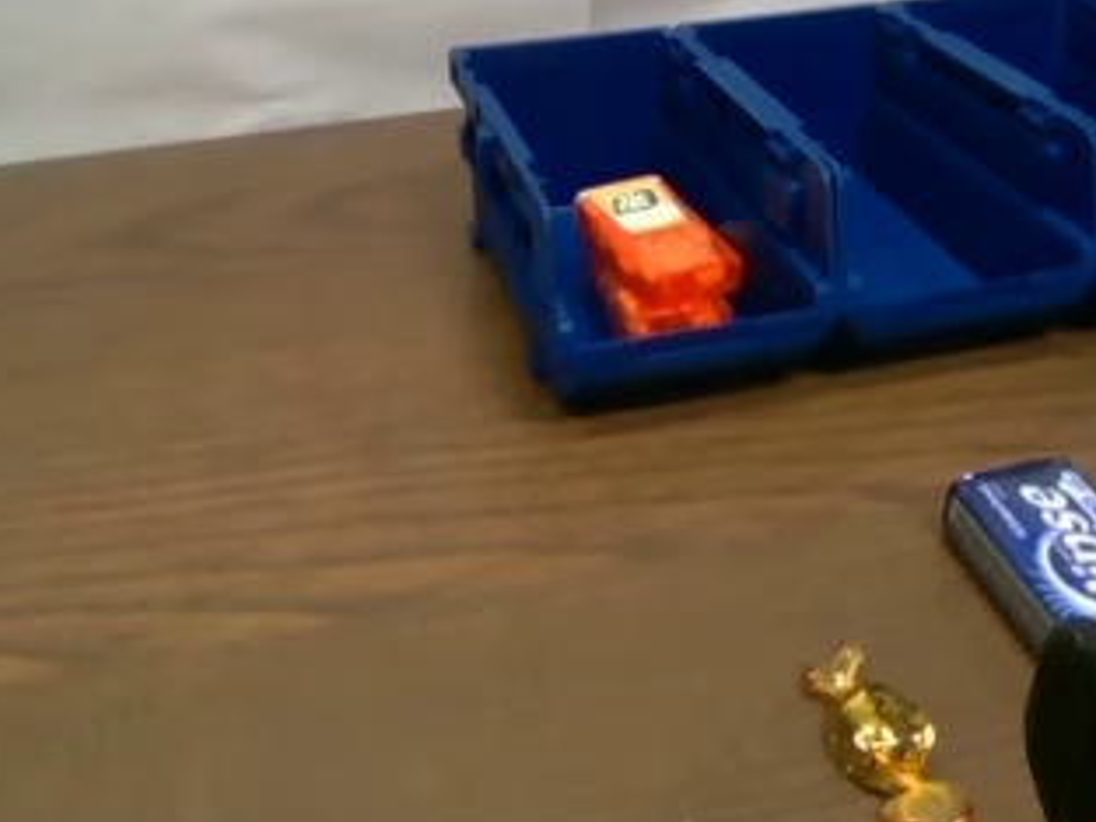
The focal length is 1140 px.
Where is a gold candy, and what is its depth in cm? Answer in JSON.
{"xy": [877, 722], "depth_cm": 27.3}
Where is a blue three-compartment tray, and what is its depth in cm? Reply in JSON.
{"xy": [985, 159], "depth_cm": 44.1}
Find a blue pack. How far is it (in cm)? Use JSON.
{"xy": [1048, 543], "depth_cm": 30.2}
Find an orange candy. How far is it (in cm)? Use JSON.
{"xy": [667, 264], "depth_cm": 39.6}
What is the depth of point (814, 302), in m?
0.378
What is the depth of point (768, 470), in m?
0.368
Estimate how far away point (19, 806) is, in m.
0.276
